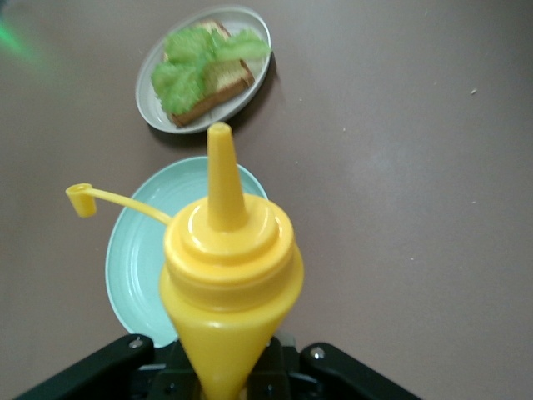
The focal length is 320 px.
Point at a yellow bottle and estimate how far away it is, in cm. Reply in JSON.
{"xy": [231, 279], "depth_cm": 8.4}
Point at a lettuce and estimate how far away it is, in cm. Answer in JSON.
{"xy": [195, 47], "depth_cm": 41.4}
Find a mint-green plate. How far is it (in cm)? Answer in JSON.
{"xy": [134, 262], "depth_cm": 36.1}
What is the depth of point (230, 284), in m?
0.08
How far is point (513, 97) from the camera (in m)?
0.29
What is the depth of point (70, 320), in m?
0.37
